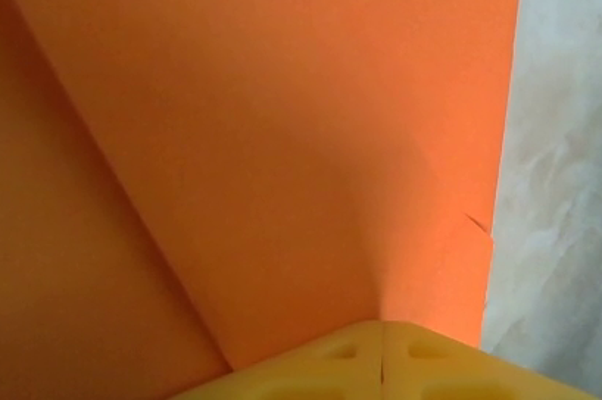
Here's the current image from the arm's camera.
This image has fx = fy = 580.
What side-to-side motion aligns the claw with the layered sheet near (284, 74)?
Left: 1.2 cm
